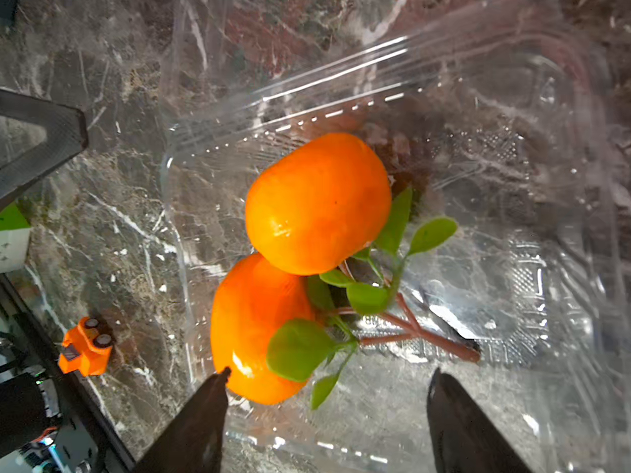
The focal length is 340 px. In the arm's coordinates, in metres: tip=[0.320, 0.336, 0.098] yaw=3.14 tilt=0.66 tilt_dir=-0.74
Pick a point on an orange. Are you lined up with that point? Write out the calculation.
Orange: at (318, 201)
Spot straight below the gripper: (412, 302)
Offset right in the picture ≈ -0.015 m
Offset up in the picture ≈ 0.048 m
Picture right, in the arm's axes = (cos(yaw), sin(yaw)) = (cos(3.14), sin(3.14)) = (-1.000, 0.002)
Picture up, in the arm's axes = (-sin(yaw), cos(yaw)) = (-0.002, -1.000)
Move = offset right × picture right + offset up × picture up = -0.015 × (-1.000, 0.002) + 0.048 × (-0.002, -1.000) = (0.015, -0.048) m
Goal = tip + move = (0.320, 0.336) + (0.015, -0.048) = (0.335, 0.288) m
Length of the move = √(0.015² + (-0.048)²) = 0.050 m
Lined up (within 0.02 m)? 0.050 ≥ 0.02, so no
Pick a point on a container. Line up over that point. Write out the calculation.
Container: at (470, 96)
Spot straight below the gripper: (412, 302)
Offset right in the picture ≈ 0.026 m
Offset up in the picture ≈ 0.089 m
Picture right, in the arm's axes = (cos(yaw), sin(yaw)) = (cos(3.14), sin(3.14)) = (-1.000, 0.002)
Picture up, in the arm's axes = (-sin(yaw), cos(yaw)) = (-0.002, -1.000)
Move = offset right × picture right + offset up × picture up = 0.026 × (-1.000, 0.002) + 0.089 × (-0.002, -1.000) = (-0.026, -0.089) m
Goal = tip + move = (0.320, 0.336) + (-0.026, -0.089) = (0.294, 0.247) m
Length of the move = √((-0.026)² + (-0.089)²) = 0.093 m
Lined up already (within 0.02 m)? 0.093 ≥ 0.02, so no
